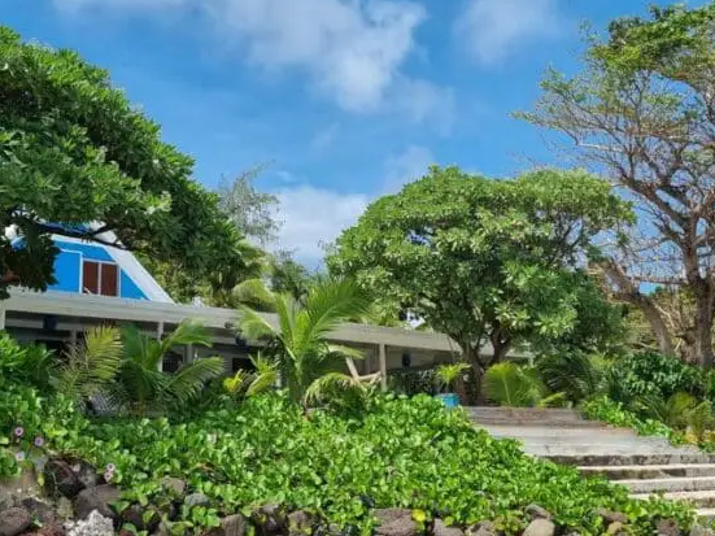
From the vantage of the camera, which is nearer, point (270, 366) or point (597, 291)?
point (270, 366)

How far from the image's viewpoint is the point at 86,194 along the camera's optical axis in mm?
8371

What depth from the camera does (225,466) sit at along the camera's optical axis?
767 centimetres

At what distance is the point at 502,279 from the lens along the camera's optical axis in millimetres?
16482

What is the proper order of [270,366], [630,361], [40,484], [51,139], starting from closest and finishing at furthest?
1. [40,484]
2. [51,139]
3. [270,366]
4. [630,361]

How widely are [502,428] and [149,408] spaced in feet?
17.3

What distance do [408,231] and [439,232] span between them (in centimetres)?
71

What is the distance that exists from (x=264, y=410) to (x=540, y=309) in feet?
25.1

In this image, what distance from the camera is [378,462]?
8.56m

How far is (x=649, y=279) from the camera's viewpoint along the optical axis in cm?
1989

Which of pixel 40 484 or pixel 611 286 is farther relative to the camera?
pixel 611 286

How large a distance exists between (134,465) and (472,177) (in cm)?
1142

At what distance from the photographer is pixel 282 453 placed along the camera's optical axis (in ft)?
27.7

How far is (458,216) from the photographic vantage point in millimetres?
16679

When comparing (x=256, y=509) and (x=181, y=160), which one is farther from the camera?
(x=181, y=160)

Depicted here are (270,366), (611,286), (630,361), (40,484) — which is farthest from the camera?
(611,286)

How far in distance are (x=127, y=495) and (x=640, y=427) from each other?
9.03 m

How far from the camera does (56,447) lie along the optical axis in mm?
7075

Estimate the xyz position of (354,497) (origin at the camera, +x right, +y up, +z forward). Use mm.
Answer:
(-30, -1975, 7702)

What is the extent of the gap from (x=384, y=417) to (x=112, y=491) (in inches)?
159

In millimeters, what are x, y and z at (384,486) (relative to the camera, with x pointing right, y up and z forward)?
(235, -1943, 8001)

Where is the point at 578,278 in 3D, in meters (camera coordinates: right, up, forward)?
(4.17, -0.19, 17.18)

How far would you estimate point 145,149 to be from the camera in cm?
993
